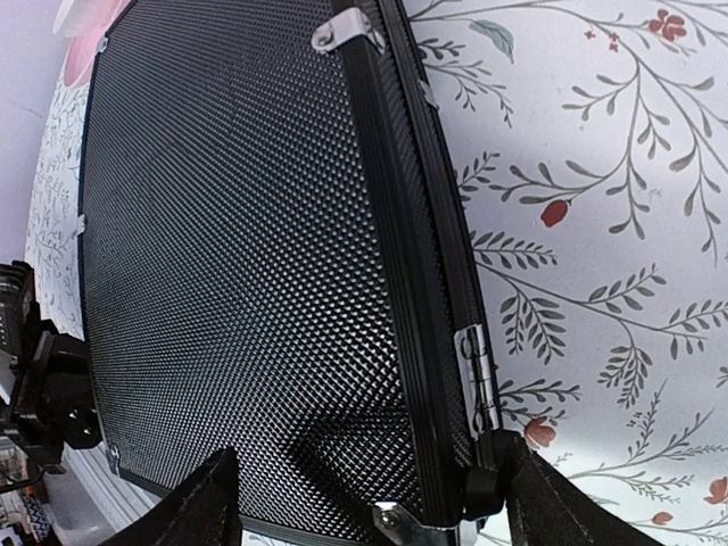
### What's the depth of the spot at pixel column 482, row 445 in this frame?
9.4 cm

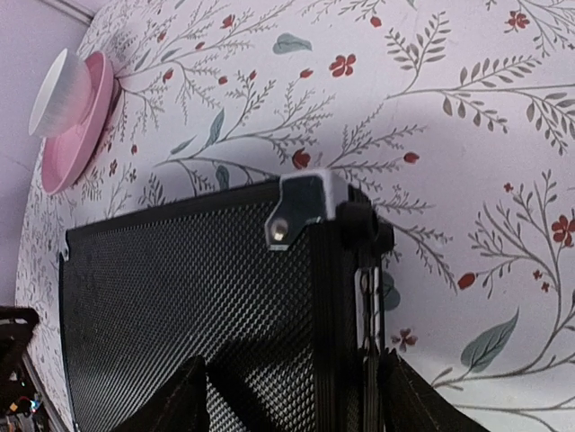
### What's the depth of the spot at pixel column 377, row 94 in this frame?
14.6 cm

